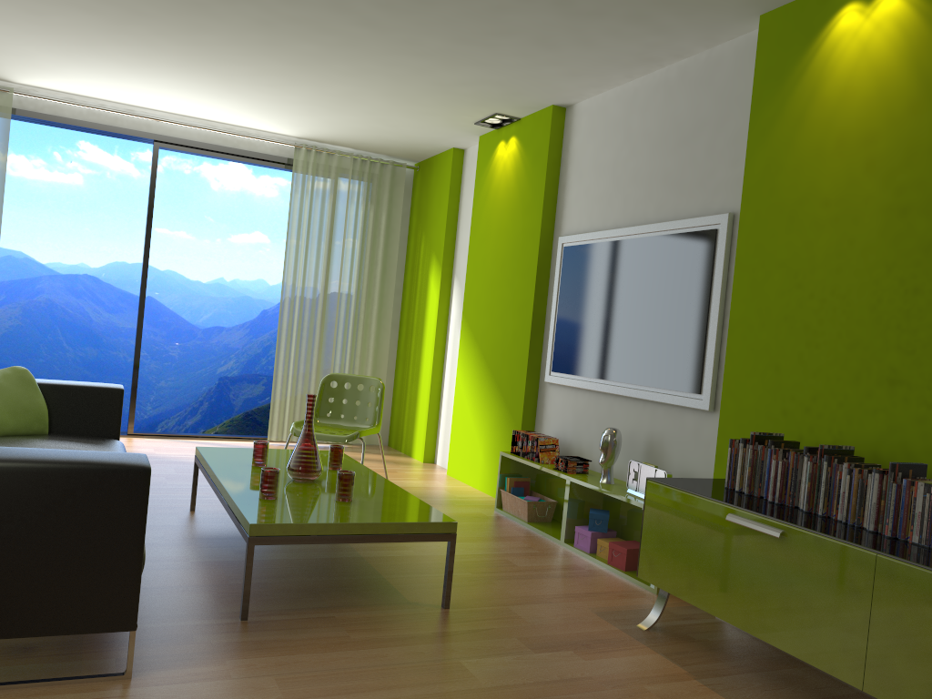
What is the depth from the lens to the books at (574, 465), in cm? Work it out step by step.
Edges: (555, 463), (589, 466)
True size across the line of sight: about 19.3 cm
Apparent size = sqrt((589 - 555)^2 + (466 - 463)^2) = 34 px
Focal length: about 810 px
Distance from the camera = focal length * true size / apparent size = 810 * 19.3 / 34 = 459.8 cm
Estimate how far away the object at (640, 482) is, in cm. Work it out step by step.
Edges: (628, 465), (671, 476)
True size across the line of sight: about 21.6 cm
Apparent size = sqrt((671 - 628)^2 + (476 - 465)^2) = 44 px
Distance from the camera = focal length * true size / apparent size = 810 * 21.6 / 44 = 397.6 cm
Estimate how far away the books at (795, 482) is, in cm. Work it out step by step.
Edges: (797, 450), (792, 506)
True size across the line of sight: about 20.5 cm
Apparent size = sqrt((797 - 792)^2 + (506 - 450)^2) = 56 px
Distance from the camera = focal length * true size / apparent size = 810 * 20.5 / 56 = 296.5 cm
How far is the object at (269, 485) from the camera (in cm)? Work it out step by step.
Edges: (271, 467), (267, 500)
True size across the line of sight: about 13.6 cm
Apparent size = sqrt((271 - 267)^2 + (500 - 467)^2) = 33 px
Distance from the camera = focal length * true size / apparent size = 810 * 13.6 / 33 = 333.8 cm
